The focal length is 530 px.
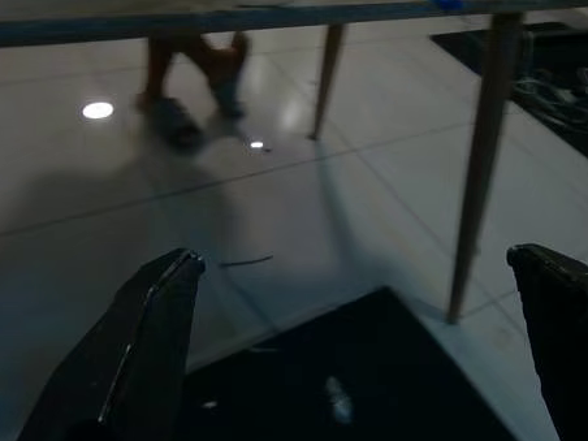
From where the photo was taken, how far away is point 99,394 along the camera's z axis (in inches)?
2.84

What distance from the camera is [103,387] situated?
0.240 ft

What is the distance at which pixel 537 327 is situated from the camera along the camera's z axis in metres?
0.098

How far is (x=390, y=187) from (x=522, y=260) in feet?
4.188

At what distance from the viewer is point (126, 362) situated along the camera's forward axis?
7.7 cm

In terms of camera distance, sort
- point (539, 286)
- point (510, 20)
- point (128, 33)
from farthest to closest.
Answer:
point (510, 20)
point (128, 33)
point (539, 286)

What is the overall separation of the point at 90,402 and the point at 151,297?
24mm

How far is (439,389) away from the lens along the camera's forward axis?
0.994m

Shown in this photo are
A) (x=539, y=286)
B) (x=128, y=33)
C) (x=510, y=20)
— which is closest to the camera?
(x=539, y=286)

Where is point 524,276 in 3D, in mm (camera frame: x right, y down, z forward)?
(47, 11, 106)

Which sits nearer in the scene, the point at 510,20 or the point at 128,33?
the point at 128,33

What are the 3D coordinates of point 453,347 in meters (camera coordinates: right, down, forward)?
(0.321, 0.255, 1.067)

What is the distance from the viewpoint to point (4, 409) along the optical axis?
0.866 m

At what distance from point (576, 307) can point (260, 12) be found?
0.376 metres

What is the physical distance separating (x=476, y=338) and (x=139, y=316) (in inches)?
43.55

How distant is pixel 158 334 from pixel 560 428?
2.71 inches

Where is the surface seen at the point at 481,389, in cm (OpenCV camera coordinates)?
(35.9, 32.2, 101.2)

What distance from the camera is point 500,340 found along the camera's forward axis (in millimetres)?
1100

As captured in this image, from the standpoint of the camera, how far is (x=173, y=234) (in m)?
1.150

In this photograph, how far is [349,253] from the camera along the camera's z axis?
1.195 metres

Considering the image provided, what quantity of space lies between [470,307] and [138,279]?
1.112m
